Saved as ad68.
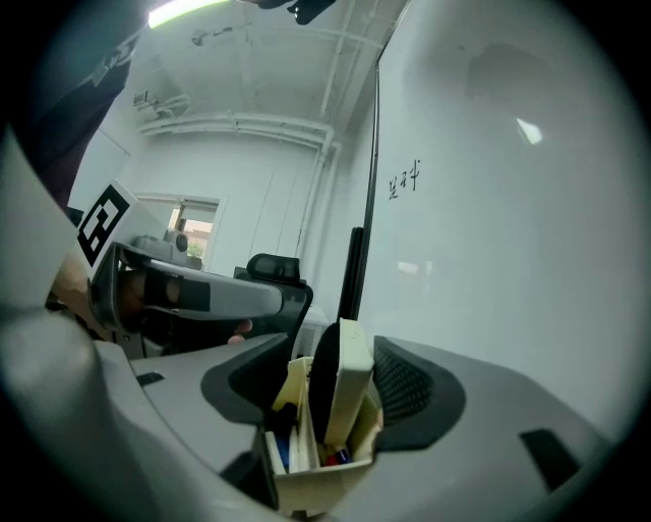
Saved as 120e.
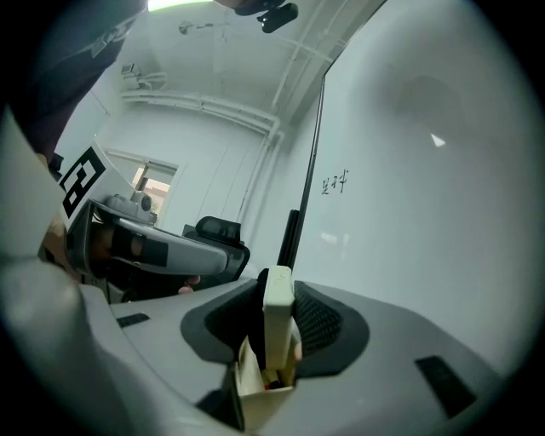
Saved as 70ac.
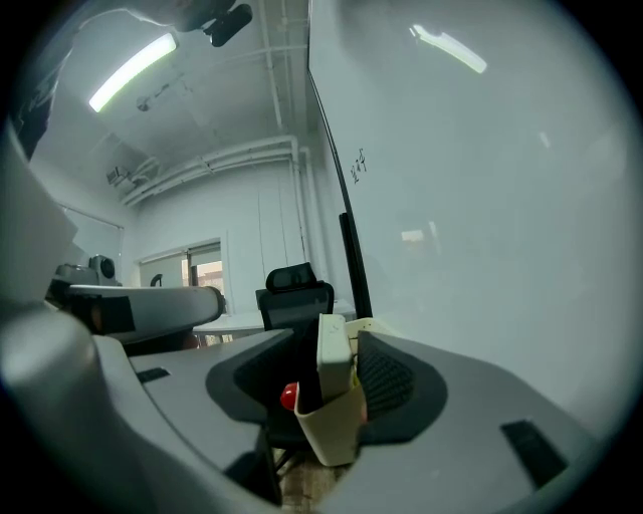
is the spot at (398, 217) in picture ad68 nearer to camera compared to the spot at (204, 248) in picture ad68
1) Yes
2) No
1)

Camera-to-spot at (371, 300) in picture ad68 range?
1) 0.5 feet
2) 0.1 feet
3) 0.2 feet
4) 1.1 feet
1)

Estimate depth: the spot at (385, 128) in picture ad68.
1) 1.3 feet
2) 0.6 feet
2)

